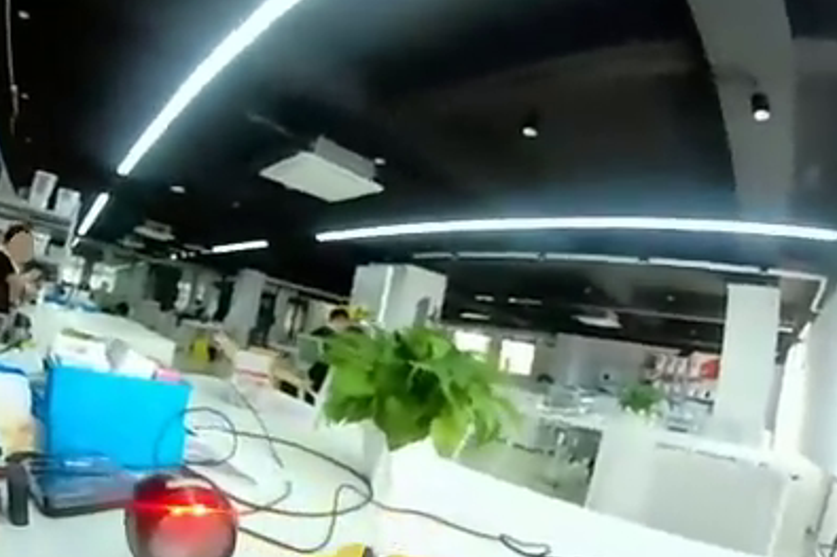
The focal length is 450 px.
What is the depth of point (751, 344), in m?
3.892
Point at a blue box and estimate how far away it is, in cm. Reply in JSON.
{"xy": [109, 416], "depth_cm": 52.9}
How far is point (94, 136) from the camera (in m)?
3.808
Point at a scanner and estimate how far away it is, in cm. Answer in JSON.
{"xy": [179, 551], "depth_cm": 27.6}
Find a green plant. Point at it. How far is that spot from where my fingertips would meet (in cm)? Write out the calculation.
Where the fingertips would meet: at (435, 519), depth ≈ 12.8 cm
Green plant: at (414, 386), depth ≈ 73.3 cm
Forward = object depth - fingertip depth = 73.3 - 12.8 = 60.5 cm
Right of the fingertips ≈ 1.5 cm
Down from the fingertips ≈ 2.6 cm
Straight-line distance = sqrt(forward^2 + right^2 + down^2) = sqrt(60.5^2 + 1.5^2 + 2.6^2) = 60.6 cm
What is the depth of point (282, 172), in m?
4.112
